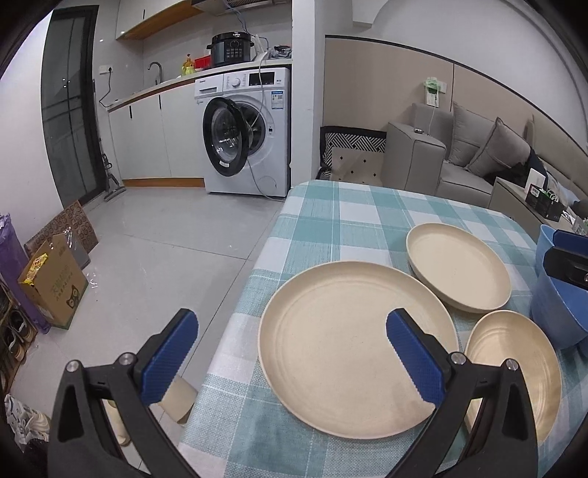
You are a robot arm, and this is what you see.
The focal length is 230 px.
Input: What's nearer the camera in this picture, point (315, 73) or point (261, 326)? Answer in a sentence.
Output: Of point (261, 326) and point (315, 73), the one nearer the lens is point (261, 326).
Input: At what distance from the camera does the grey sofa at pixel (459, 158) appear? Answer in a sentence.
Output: The z-distance from the camera to the grey sofa at pixel (459, 158) is 1.170 metres.
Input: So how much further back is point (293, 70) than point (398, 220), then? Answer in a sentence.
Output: Depth-wise, point (293, 70) exceeds point (398, 220) by 0.580 metres.
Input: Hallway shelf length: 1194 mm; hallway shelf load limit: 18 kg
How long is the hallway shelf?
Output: The hallway shelf is 1194 mm long.
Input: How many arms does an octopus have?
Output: Eight
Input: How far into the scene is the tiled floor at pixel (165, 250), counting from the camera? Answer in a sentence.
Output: The camera is separated from the tiled floor at pixel (165, 250) by 1.049 metres.
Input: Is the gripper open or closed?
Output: Open
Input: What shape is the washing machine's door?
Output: Round
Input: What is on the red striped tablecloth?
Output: The tablecloth is teal and white checked, not red striped, and it has cream-coloured dishes on it.
